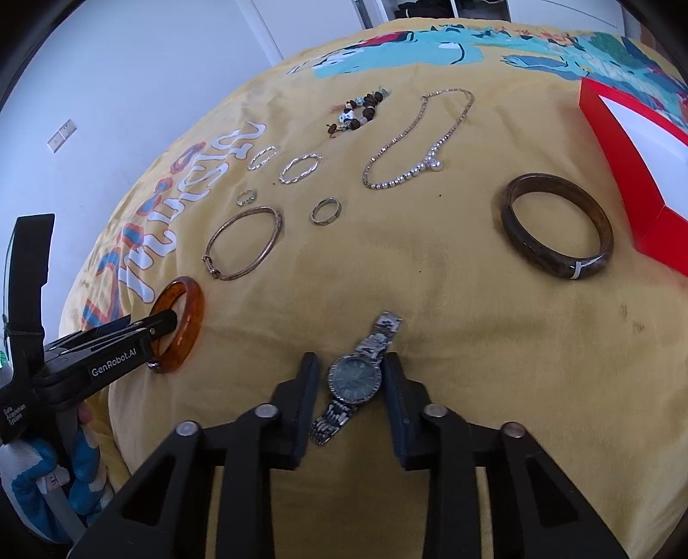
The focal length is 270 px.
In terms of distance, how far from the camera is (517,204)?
122mm

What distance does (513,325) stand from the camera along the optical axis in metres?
0.097

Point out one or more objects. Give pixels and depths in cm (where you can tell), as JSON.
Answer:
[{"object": "pearl chain necklace", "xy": [413, 172]}, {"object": "silver ring", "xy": [326, 211]}, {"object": "silver watch", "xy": [355, 379], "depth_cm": 10.5}, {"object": "thin metal bangle", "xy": [245, 250]}, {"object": "beaded bracelet", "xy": [359, 113]}, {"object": "yellow printed cloth", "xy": [473, 336], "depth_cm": 10.1}]

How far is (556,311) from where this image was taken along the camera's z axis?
0.302 feet

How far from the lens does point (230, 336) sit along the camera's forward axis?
0.448ft

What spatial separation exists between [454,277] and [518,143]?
132 mm

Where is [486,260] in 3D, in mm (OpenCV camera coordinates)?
(66, -16, 115)

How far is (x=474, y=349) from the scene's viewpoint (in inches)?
3.89

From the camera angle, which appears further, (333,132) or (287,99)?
(287,99)

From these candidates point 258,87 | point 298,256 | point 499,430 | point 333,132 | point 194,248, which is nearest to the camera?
point 499,430

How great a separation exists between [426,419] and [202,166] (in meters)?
0.370

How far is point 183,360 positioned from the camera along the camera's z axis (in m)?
0.139

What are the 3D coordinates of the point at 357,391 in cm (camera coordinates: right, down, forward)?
(0.3, 4.0, 10.2)

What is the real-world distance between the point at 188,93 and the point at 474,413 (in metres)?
1.969

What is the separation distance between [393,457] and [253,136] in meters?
0.358

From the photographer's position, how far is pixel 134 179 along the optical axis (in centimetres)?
97.4

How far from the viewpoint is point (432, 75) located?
233 millimetres

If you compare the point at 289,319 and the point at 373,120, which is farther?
the point at 373,120
